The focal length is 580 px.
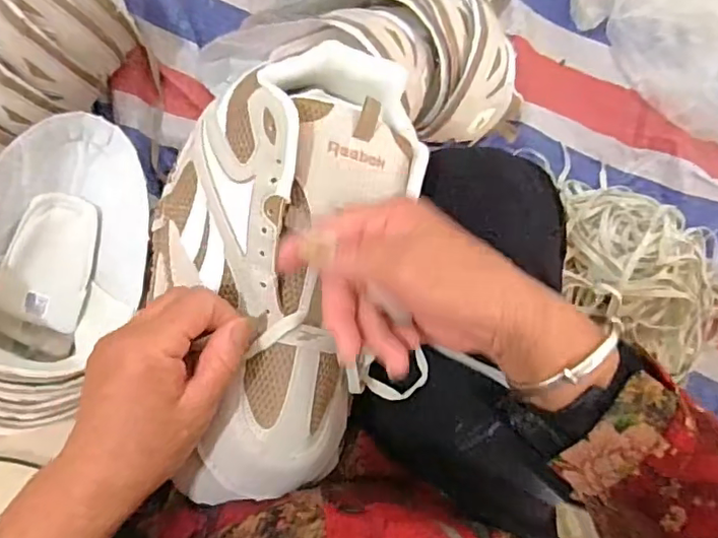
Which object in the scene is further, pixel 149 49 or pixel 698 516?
pixel 149 49

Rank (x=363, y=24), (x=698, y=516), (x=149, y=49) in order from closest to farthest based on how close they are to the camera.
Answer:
(x=698, y=516) < (x=363, y=24) < (x=149, y=49)

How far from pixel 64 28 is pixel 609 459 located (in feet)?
1.959

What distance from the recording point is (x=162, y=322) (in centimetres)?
29.6

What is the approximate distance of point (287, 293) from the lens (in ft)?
1.109

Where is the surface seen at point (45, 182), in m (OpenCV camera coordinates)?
(-0.315, -0.087, 0.580)

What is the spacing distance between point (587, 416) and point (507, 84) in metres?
0.462

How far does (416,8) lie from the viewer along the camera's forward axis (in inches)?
23.86

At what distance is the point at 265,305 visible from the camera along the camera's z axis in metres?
0.336

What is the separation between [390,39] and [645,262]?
37.4cm

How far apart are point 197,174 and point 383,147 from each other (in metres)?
0.113

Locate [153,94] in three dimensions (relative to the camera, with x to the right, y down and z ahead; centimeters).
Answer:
(-25.6, -21.7, 72.2)

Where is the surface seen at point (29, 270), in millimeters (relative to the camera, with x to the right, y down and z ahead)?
(-344, 2, 604)

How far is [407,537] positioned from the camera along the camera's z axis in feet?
0.869

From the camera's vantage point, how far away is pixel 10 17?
0.527 meters

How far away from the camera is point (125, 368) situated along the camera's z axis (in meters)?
0.286

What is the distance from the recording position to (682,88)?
0.720 m

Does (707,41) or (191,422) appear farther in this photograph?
(707,41)

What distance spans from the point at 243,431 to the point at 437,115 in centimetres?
45.6

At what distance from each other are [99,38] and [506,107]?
448 mm

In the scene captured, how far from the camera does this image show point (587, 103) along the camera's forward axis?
2.618ft

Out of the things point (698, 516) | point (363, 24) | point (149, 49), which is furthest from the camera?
point (149, 49)

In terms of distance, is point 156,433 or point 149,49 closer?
point 156,433
